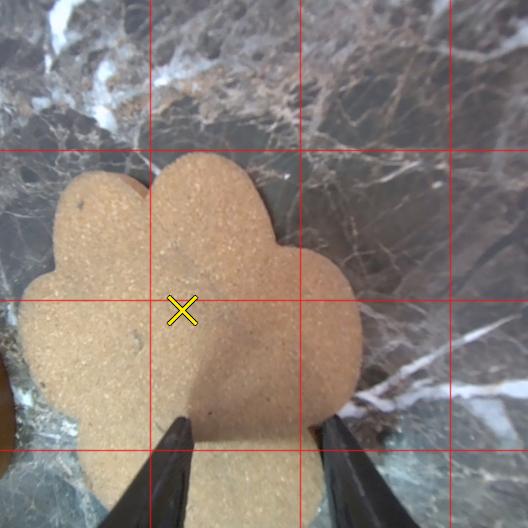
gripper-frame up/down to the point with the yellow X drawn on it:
Up by 34 mm
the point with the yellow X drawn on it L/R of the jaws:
Left
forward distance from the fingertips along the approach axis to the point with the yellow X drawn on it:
15 mm
